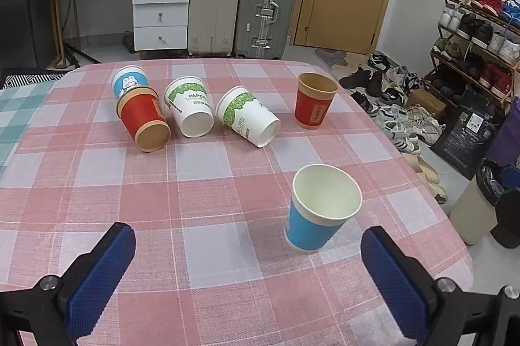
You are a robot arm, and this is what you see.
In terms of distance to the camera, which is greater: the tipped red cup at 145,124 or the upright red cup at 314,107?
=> the upright red cup
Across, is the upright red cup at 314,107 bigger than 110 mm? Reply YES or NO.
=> NO
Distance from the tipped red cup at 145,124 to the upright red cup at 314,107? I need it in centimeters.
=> 27.7 cm
